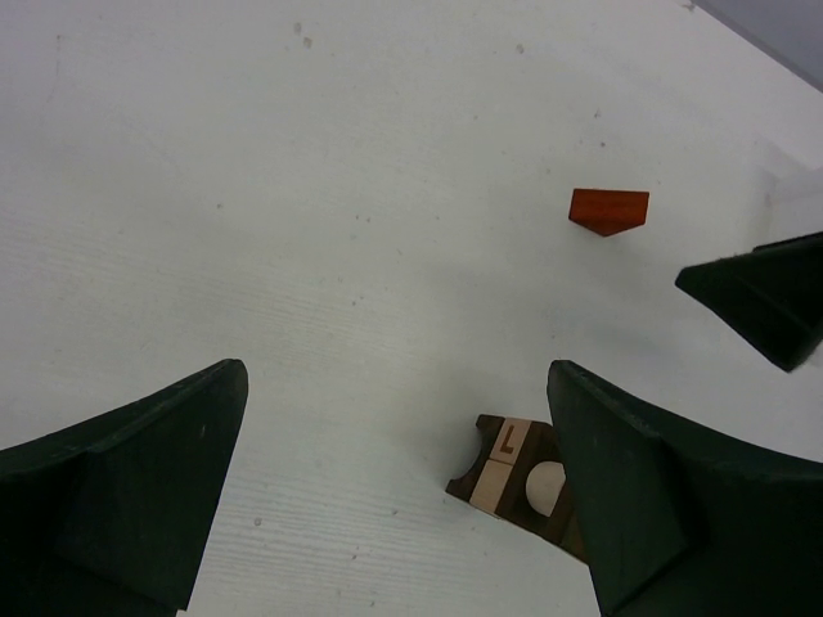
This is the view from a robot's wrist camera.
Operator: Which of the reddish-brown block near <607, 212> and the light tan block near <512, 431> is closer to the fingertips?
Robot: The light tan block.
